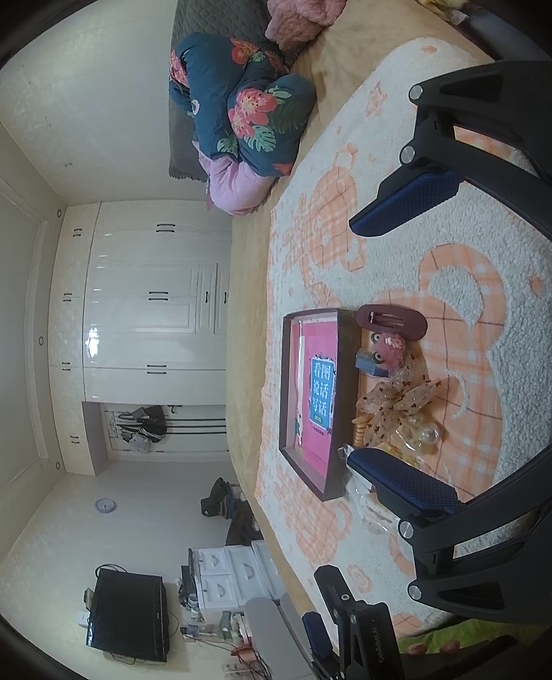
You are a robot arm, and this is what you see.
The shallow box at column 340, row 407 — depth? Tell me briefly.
I'd estimate 348mm.
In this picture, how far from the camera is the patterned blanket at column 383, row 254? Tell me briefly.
Maybe 294mm.
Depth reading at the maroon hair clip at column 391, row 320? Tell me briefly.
I'd say 269mm.
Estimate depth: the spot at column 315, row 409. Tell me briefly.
About 475mm.
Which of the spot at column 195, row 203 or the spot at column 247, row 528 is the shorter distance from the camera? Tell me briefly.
the spot at column 247, row 528
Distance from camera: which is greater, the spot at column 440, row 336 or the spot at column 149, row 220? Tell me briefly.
The spot at column 149, row 220, I'd say.
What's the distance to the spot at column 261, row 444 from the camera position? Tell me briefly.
About 835mm.
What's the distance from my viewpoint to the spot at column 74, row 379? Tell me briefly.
Depth: 2285mm.
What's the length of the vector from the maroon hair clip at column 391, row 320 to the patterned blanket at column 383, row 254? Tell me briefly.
Estimated: 89mm.
